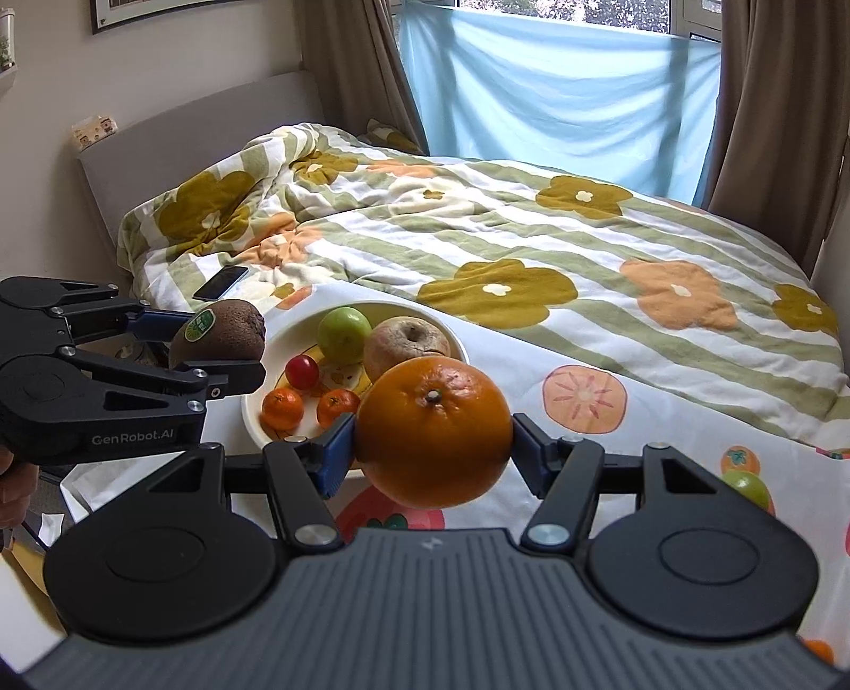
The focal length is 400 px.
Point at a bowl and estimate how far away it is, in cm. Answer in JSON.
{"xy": [296, 338], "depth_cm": 38.2}
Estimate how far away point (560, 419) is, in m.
0.321
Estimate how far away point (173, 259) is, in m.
0.878
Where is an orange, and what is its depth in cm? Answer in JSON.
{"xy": [435, 427], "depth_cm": 11.5}
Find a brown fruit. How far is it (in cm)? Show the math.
Position in the image: (399, 338)
Edge pixels: (363, 356), (439, 330)
Apparent size = √((439 − 363)² + (356 − 330)²) = 80 px
Real size ≈ 6.6 cm
Depth = focal length × real size / apparent size = 400 × 6.6 / 80 = 33.0 cm
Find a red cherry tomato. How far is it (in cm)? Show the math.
Position in the image: (302, 370)
Edge pixels: (290, 359), (315, 385)
Apparent size = √((315 − 290)² + (385 − 359)²) = 36 px
Real size ≈ 3.3 cm
Depth = focal length × real size / apparent size = 400 × 3.3 / 36 = 36.7 cm
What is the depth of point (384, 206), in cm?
107.0
